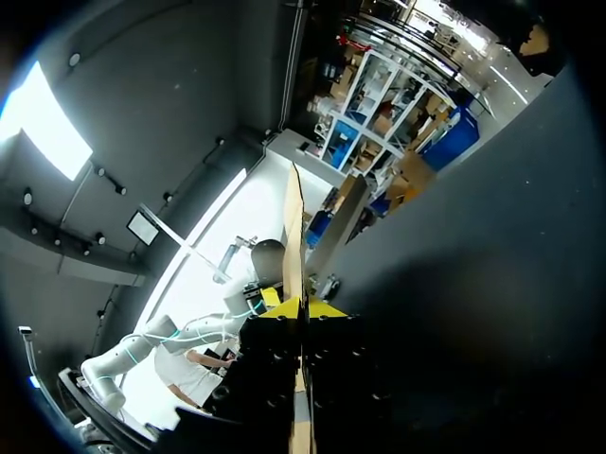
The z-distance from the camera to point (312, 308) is 0.10 m.
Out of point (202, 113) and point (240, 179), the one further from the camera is point (240, 179).
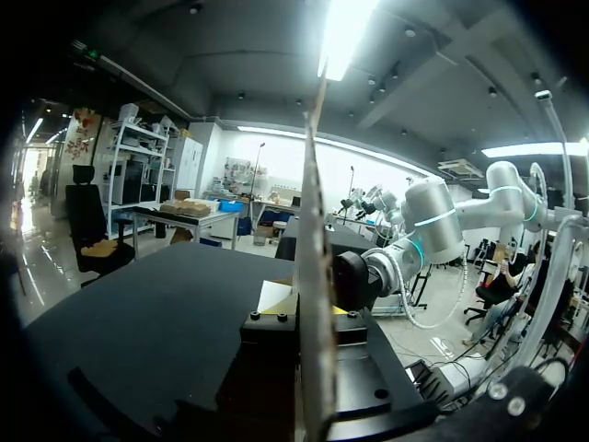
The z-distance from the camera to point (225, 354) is 0.24 m.
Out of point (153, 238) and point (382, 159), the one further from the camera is point (382, 159).
